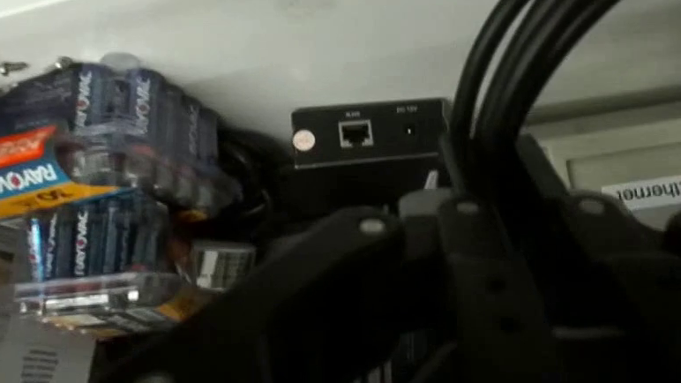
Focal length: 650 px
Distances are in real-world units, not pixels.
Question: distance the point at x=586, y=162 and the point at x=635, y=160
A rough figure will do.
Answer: 2 centimetres

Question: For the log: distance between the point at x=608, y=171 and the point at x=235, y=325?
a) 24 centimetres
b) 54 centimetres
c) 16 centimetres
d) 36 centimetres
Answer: a)

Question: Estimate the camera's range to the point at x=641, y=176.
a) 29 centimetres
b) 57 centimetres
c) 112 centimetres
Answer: a)

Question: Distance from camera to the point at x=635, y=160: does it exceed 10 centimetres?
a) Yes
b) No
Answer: a)

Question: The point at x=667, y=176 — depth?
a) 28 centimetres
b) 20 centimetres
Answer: a)

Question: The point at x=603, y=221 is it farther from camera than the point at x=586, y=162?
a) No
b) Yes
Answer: a)

